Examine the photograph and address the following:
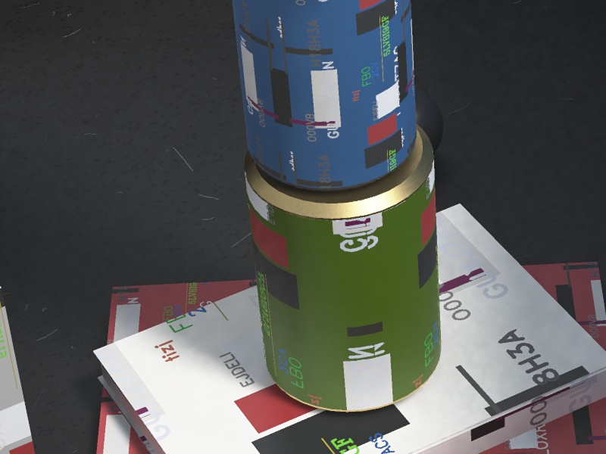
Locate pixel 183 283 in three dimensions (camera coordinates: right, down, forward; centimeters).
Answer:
(-5.4, 2.5, 102.6)

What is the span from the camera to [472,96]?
1136mm

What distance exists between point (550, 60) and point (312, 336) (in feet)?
1.010

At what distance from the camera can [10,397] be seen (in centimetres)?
76.7

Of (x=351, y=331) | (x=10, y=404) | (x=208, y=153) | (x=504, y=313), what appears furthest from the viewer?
(x=208, y=153)

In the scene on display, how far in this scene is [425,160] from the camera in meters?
0.880

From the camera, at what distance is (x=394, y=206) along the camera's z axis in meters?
0.865

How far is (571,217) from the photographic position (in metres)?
1.058

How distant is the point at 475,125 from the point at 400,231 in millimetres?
253

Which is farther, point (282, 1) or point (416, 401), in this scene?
point (416, 401)

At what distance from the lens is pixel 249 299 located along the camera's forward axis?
38.95 inches

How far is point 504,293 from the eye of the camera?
0.981 meters

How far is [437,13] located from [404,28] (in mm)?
360

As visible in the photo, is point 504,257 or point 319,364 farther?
point 504,257

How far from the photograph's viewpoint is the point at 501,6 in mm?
1196

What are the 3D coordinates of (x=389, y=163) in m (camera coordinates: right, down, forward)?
(0.033, -0.024, 0.864)

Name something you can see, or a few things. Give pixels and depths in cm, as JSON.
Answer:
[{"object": "can", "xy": [348, 284], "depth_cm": 88.2}]

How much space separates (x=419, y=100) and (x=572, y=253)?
4.13 inches
